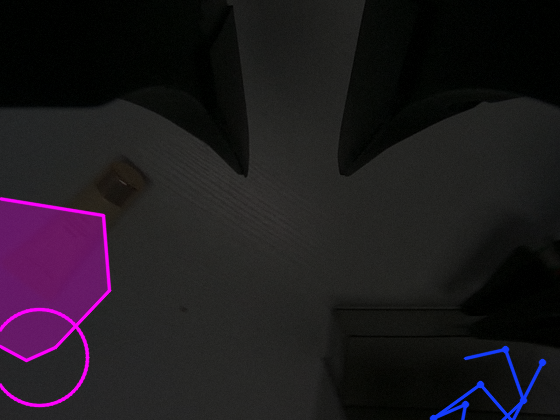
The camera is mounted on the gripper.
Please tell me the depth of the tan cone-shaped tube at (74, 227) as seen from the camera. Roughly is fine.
273 millimetres
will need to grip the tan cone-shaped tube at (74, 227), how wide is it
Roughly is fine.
42 millimetres
